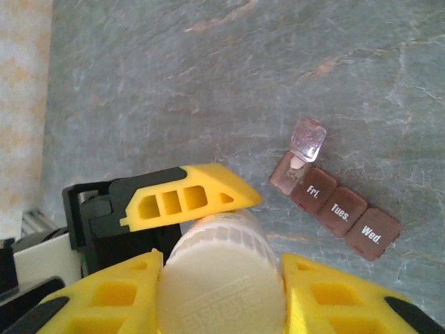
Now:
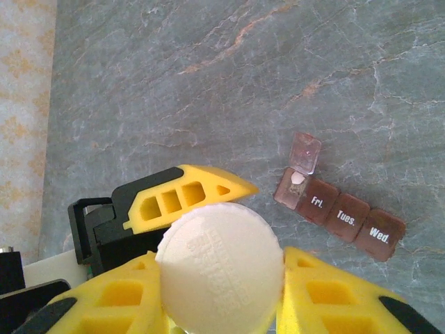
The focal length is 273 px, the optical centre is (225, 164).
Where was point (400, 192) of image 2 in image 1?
[403, 192]
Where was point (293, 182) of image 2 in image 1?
[292, 166]
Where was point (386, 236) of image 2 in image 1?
[379, 236]
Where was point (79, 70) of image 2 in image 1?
[81, 13]
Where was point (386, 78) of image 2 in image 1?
[412, 64]
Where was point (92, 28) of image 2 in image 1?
out of view
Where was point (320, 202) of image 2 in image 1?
[316, 192]
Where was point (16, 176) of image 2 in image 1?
[17, 121]
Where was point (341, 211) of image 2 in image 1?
[336, 205]
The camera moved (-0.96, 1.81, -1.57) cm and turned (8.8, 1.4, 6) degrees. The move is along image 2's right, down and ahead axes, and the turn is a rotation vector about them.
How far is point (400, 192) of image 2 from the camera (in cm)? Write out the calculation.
Same point in image 1: (403, 192)
Lens distortion: small
Without the rotation = (403, 192) rotated by (-8.8, -1.4, -6) degrees = (402, 216)
Parallax in y = 216 - 192 = 24 px
Pixels from centre = 216 - 164 = 52 px
Depth = (focal length × move down - pixels from centre × move ahead) / parallax = (273 × 1.81 - 52 × (-1.57)) / 24 = (494.13 - (-81.64)) / 24 = 575.77 / 24 = 24.0 cm
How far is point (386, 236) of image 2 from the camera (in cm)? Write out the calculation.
Same point in image 1: (379, 236)
Lens distortion: small
Without the rotation = (379, 236) rotated by (-8.8, -1.4, -6) degrees = (387, 264)
Parallax in y = 264 - 236 = 28 px
Pixels from centre = 264 - 164 = 100 px
Depth = (focal length × move down - pixels from centre × move ahead) / parallax = (273 × 1.81 - 100 × (-1.57)) / 28 = (494.13 - (-157)) / 28 = 651.13 / 28 = 23.3 cm
